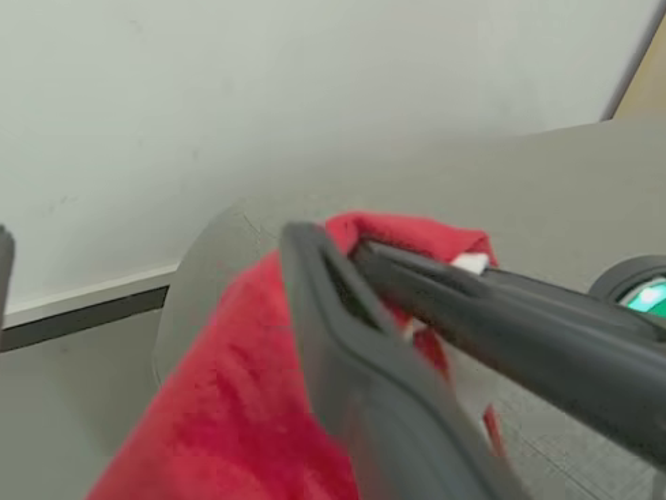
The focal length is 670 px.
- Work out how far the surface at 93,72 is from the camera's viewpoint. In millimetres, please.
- 679 mm
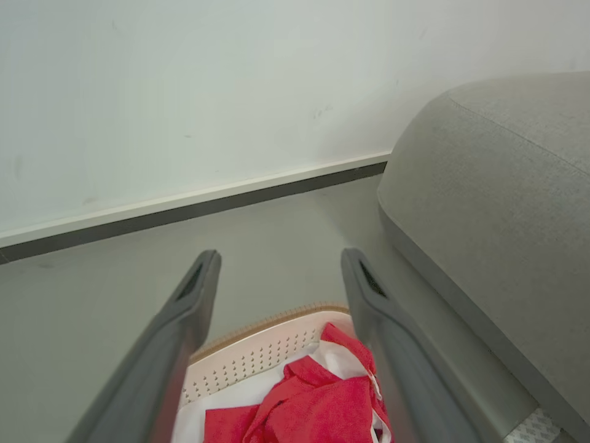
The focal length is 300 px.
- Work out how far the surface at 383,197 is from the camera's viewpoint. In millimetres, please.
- 600 mm
